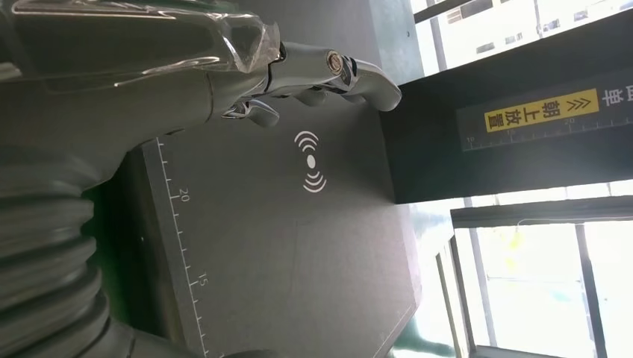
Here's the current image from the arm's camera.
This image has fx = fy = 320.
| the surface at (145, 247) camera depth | 15.4 cm |
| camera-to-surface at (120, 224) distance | 15.2 cm |
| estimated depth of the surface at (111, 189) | 15.1 cm |
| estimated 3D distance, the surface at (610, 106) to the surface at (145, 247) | 37.7 cm |
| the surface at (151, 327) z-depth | 15.4 cm |
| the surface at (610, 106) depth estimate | 28.0 cm |
